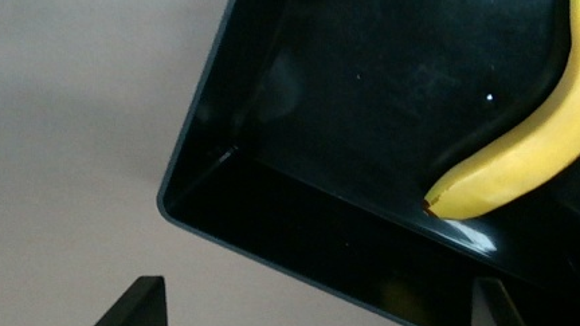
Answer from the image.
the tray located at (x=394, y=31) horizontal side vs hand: right
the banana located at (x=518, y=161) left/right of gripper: right
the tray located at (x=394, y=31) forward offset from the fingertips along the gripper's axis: 8 in
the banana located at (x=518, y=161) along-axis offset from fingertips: 7 in
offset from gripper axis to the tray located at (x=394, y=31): right by 2 in and up by 4 in
